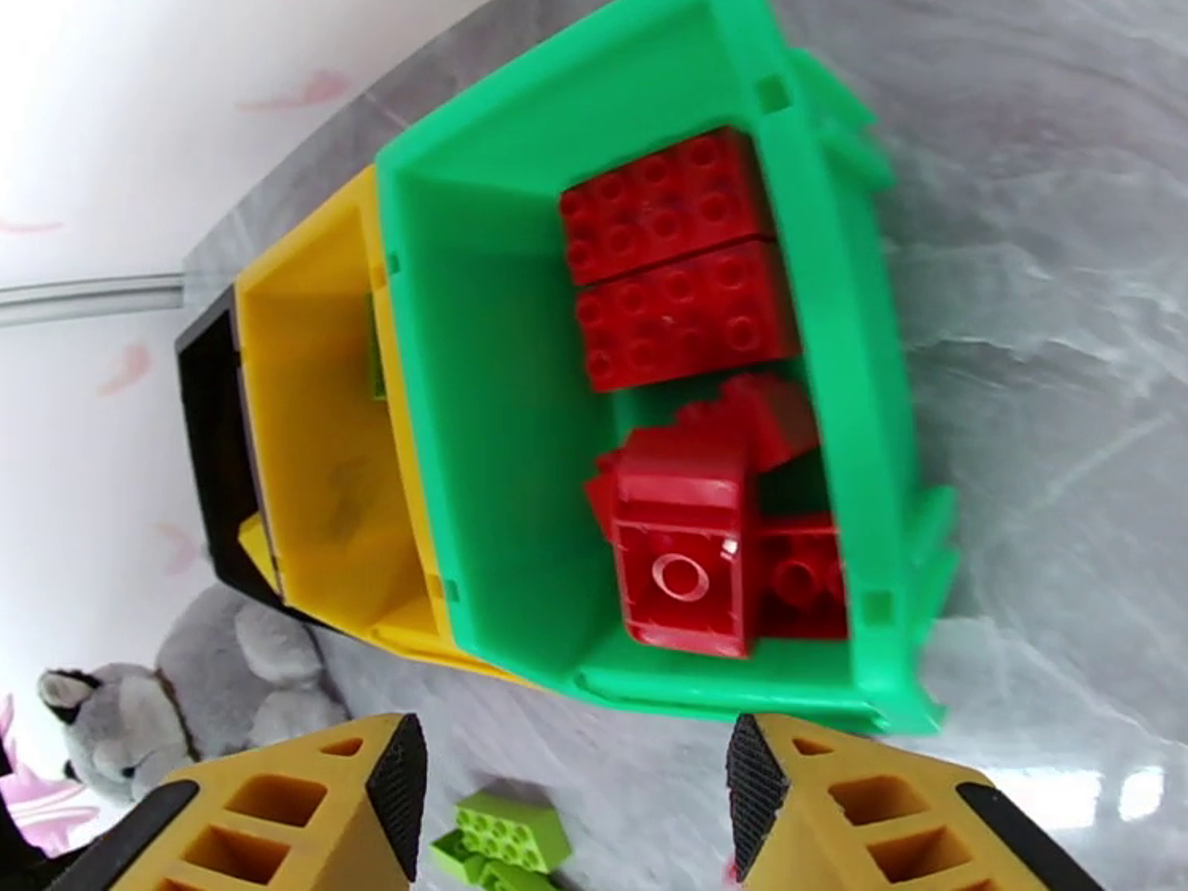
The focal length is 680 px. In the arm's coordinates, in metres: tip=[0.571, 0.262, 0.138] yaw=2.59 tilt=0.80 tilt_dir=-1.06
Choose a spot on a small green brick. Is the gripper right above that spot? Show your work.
Small green brick: pixel (511, 833)
Spot straight below the gripper: (832, 564)
Offset right in the picture: about -0.137 m
Offset up in the picture: about -0.178 m
Picture right, in the arm's axes = (cos(yaw), sin(yaw)) = (cos(2.59), sin(2.59)) = (-0.852, 0.524)
Picture up, in the arm's axes = (-sin(yaw), cos(yaw)) = (-0.524, -0.852)
Move = offset right * picture right + offset up * picture up = -0.137 * (-0.852, 0.524) + (-0.178) * (-0.524, -0.852) = (0.210, 0.080) m
Goal = tip + move = (0.571, 0.262) + (0.210, 0.080) = (0.781, 0.342) m
Distance to move = sqrt(0.210^2 + 0.080^2) = 0.225 m
Lined up (within 0.02 m)? 0.225 >= 0.02, so no
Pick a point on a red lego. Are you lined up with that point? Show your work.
Red lego: pixel (692, 195)
Spot straight below the gripper: (832, 564)
Offset right in the picture: about -0.043 m
Offset up in the picture: about 0.097 m
Picture right, in the arm's axes = (cos(yaw), sin(yaw)) = (cos(2.59), sin(2.59)) = (-0.852, 0.524)
Picture up, in the arm's axes = (-sin(yaw), cos(yaw)) = (-0.524, -0.852)
Move = offset right * picture right + offset up * picture up = -0.043 * (-0.852, 0.524) + 0.097 * (-0.524, -0.852) = (-0.014, -0.105) m
Goal = tip + move = (0.571, 0.262) + (-0.014, -0.105) = (0.557, 0.157) m
Distance to move = sqrt((-0.014)^2 + (-0.105)^2) = 0.106 m
Lined up (within 0.02 m)? 0.106 >= 0.02, so no
